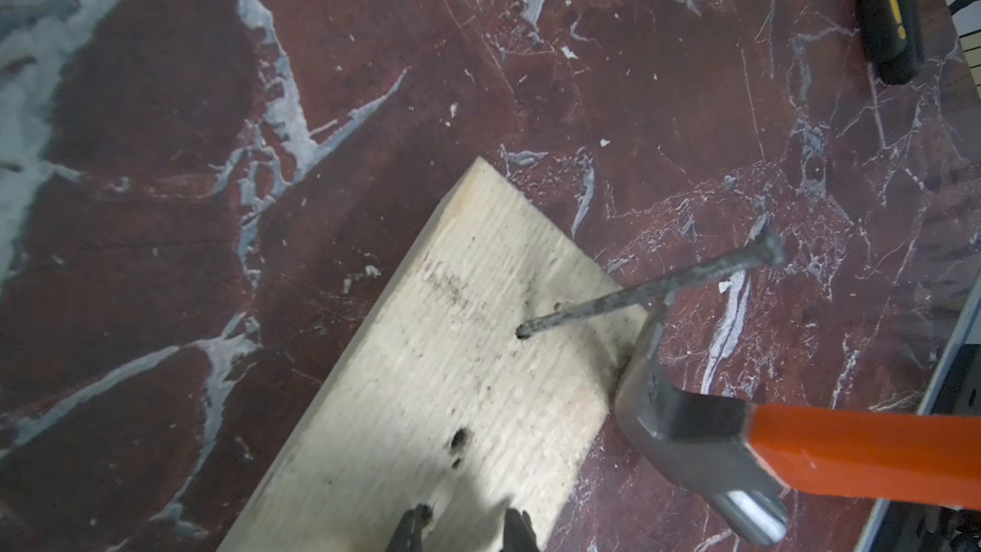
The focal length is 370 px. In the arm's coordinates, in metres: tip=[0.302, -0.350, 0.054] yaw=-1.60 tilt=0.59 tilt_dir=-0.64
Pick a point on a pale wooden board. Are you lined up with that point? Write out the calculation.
Pale wooden board: at (392, 416)
Where the gripper would land: (453, 512)
Error right in the picture ≈ -0.016 m
Error up in the picture ≈ 0.027 m
Picture right, in the arm's axes = (cos(yaw), sin(yaw)) = (cos(-1.60), sin(-1.60)) = (-0.029, -1.000)
Picture up, in the arm's axes = (-sin(yaw), cos(yaw)) = (1.000, -0.029)
Move = error right * picture right + error up * picture up = -0.016 * (-0.029, -1.000) + 0.027 * (1.000, -0.029) = (0.027, 0.015) m
Target = tip + move = (0.302, -0.350) + (0.027, 0.015) = (0.329, -0.335) m
Length of the move = sqrt(0.027^2 + 0.015^2) = 0.031 m
Lined up (within 0.02 m)? 0.031 >= 0.02, so no
